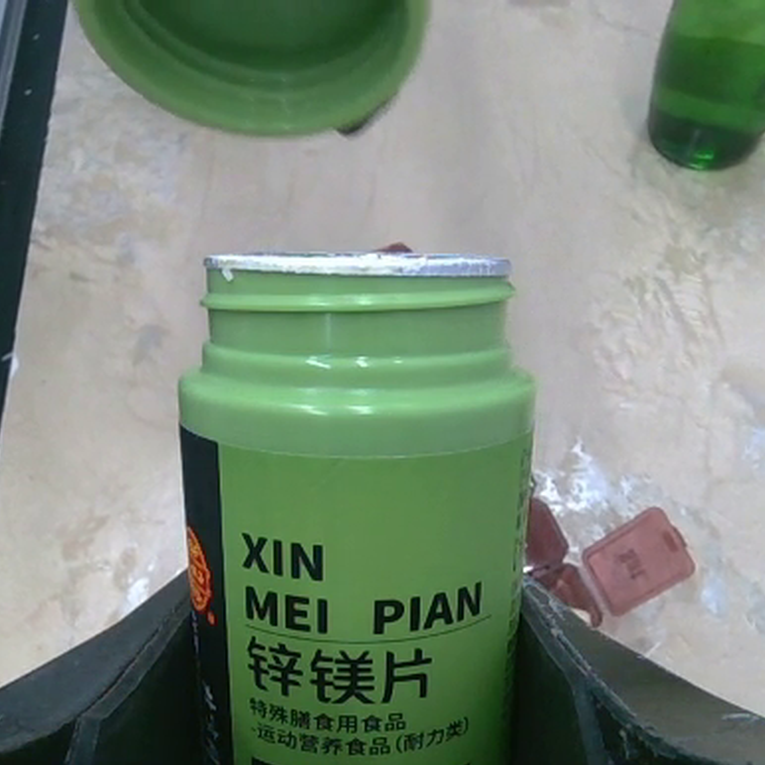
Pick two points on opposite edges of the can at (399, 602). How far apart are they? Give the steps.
Actual size ≈ 4.4 cm
Opposite edges: (193, 602), (518, 602)
Apparent size = 518 - 193 = 325 px
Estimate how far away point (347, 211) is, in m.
0.411
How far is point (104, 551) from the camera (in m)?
0.341
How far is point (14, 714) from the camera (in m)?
0.077
